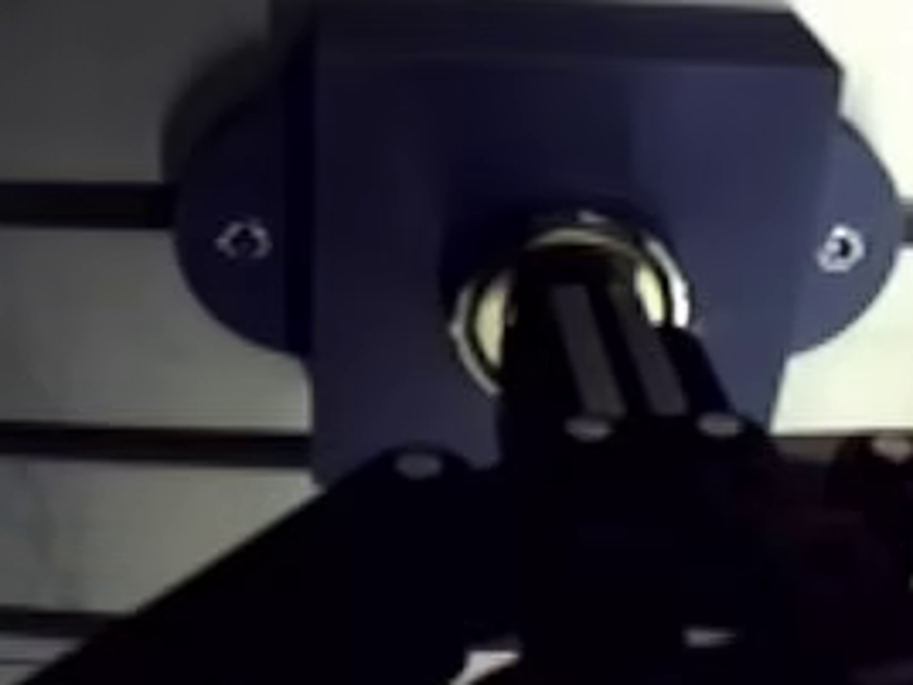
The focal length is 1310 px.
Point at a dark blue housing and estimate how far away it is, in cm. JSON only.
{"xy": [390, 138], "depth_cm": 17.9}
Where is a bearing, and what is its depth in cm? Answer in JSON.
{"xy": [659, 267], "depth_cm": 18.1}
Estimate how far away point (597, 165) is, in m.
0.18
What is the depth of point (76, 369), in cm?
22.9
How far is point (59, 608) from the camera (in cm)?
26.2
